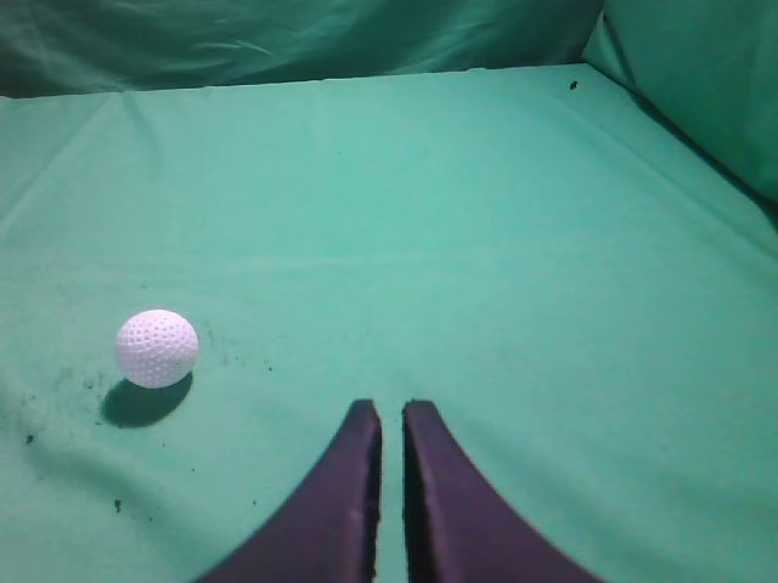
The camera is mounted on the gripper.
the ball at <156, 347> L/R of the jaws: Left
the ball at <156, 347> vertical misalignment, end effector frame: 8.4 cm down
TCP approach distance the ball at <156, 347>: 15.5 cm
